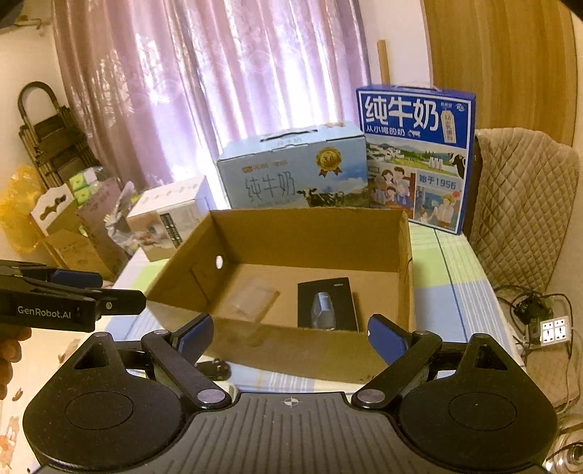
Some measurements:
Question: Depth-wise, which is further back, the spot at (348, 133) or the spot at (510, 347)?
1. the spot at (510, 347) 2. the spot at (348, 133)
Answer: 2

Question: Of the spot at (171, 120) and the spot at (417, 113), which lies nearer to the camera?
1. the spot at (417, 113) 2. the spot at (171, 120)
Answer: 1

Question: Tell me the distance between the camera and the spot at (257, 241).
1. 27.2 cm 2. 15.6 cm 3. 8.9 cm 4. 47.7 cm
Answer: 4

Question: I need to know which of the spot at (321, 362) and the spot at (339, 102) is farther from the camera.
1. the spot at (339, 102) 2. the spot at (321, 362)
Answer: 1

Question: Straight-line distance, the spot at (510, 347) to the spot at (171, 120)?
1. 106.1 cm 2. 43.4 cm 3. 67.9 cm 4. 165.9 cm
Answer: 4

